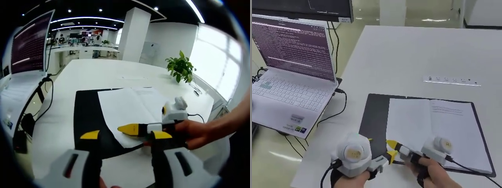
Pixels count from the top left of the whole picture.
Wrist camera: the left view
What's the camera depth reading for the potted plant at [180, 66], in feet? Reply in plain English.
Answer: 2.4 ft, roughly.
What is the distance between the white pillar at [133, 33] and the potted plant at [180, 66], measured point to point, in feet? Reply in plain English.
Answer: Roughly 7.7 ft.
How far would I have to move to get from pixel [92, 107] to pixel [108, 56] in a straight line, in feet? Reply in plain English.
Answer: Roughly 16.7 ft.
